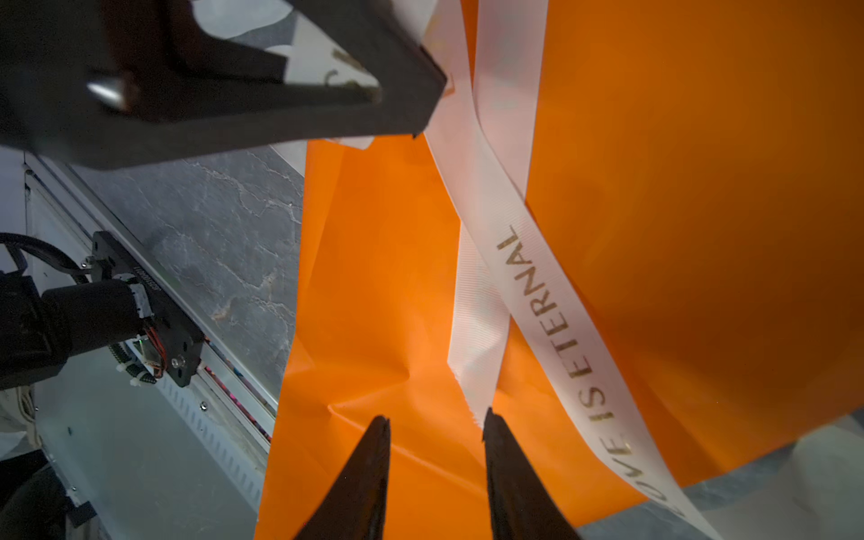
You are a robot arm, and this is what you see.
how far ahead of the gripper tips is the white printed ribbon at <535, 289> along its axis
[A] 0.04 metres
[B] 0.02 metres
[A]
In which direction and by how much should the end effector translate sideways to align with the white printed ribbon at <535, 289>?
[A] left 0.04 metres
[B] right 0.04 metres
[B]
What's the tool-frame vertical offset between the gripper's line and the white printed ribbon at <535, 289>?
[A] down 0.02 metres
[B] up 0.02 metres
[B]
